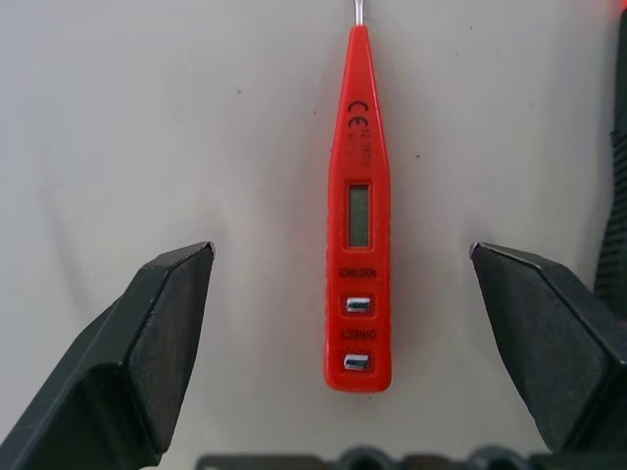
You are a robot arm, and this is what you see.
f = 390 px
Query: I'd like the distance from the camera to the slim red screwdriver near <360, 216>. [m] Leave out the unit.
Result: 0.101
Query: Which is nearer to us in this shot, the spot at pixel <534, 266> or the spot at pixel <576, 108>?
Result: spot at pixel <534, 266>
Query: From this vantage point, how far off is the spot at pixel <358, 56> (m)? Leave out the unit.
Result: 0.107
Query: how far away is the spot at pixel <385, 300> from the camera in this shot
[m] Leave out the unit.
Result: 0.099
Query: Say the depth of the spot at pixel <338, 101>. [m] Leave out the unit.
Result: 0.114
